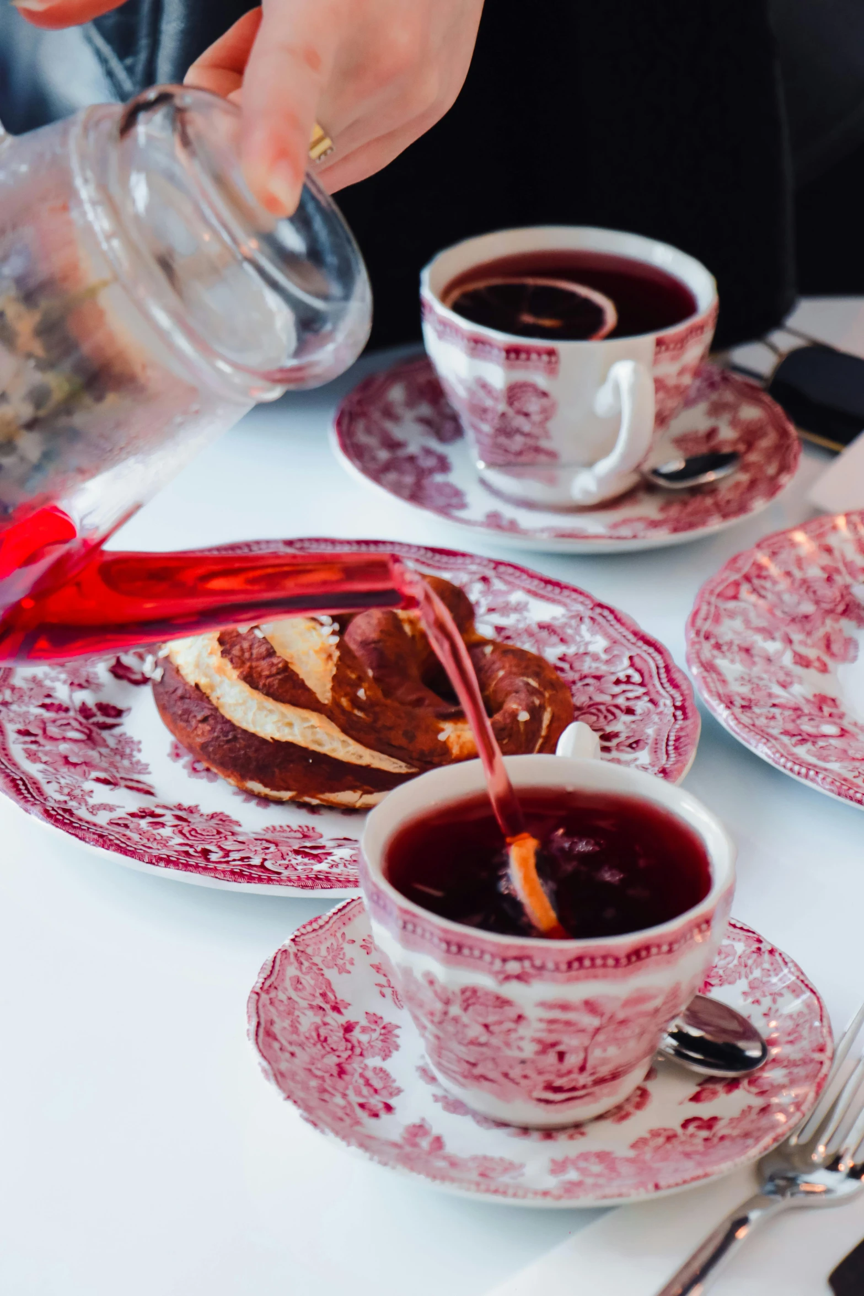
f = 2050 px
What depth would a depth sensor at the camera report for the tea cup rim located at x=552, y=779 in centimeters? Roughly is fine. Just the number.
53

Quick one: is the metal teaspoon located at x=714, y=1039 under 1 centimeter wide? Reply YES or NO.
NO

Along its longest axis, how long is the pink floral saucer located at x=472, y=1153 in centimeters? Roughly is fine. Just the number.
14

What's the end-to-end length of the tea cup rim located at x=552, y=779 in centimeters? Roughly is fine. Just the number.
9

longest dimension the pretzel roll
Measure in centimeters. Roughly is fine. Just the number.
13

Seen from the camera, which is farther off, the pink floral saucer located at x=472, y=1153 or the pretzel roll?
pretzel roll

